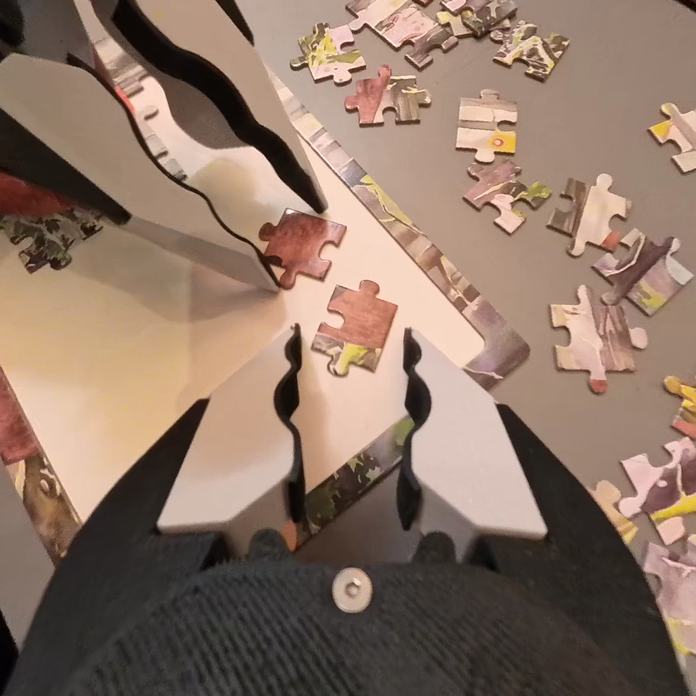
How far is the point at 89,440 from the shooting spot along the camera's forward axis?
0.488 ft

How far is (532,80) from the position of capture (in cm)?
19.2

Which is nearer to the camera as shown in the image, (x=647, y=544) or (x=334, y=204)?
(x=647, y=544)

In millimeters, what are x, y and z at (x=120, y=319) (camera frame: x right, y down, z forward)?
(-110, -13, 164)

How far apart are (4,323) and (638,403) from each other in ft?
0.97

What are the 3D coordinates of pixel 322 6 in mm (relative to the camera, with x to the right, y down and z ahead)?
(-15, -210, 214)

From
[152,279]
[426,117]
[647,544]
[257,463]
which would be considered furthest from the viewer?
[426,117]

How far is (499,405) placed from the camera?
8.9 cm

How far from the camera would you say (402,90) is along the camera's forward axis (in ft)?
0.63

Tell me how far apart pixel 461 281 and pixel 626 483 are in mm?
110

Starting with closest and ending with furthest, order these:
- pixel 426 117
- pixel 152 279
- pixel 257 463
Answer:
pixel 257 463
pixel 152 279
pixel 426 117

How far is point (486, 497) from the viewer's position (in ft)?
0.21

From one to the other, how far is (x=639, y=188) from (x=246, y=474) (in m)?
0.23

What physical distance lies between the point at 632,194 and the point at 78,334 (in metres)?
0.28

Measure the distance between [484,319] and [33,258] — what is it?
227mm

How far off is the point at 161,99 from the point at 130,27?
0.342ft

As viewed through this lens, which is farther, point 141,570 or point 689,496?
point 689,496

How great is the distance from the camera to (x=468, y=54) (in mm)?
200

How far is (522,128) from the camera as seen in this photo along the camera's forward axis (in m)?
0.18

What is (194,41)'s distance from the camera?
11.6 centimetres

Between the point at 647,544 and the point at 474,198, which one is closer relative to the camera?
the point at 647,544

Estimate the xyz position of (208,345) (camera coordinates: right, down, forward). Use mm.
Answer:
(-65, 0, 158)

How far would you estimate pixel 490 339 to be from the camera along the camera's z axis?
15.3 centimetres
